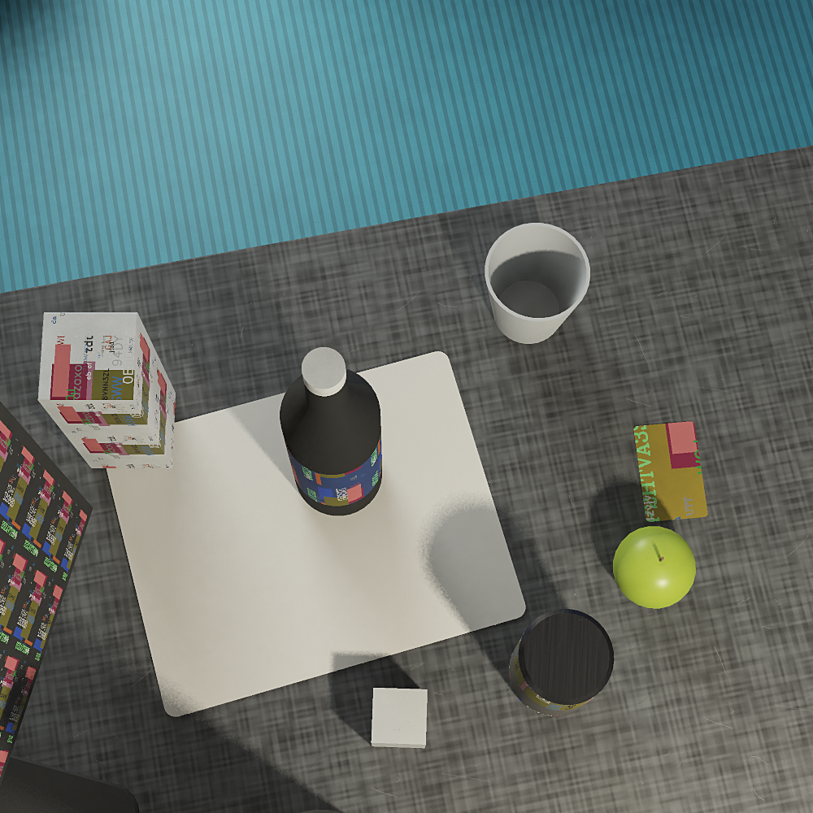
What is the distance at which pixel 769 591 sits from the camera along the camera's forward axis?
4.289 ft

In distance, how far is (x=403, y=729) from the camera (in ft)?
4.034

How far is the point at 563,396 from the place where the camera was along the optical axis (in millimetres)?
1354

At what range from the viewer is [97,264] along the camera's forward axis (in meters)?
2.042

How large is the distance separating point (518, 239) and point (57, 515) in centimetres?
46.8

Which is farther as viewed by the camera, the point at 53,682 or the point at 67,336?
the point at 53,682

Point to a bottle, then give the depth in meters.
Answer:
(332, 435), 1.117 meters

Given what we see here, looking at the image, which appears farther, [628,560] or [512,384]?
[512,384]

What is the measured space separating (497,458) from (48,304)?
0.424 m

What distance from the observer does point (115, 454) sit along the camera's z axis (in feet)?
4.207

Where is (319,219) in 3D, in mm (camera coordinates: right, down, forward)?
(-117, -252, 2063)

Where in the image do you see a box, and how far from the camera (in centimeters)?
[107,389], 113.1 centimeters

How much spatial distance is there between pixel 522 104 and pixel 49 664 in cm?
113.9

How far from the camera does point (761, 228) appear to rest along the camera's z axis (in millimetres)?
1401

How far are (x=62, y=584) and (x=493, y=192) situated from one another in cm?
109.6

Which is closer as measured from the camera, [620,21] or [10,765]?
[10,765]

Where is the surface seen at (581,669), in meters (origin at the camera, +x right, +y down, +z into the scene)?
(0.135, 0.202, 1.178)

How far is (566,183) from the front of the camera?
2081 millimetres

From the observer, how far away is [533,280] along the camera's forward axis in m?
1.380
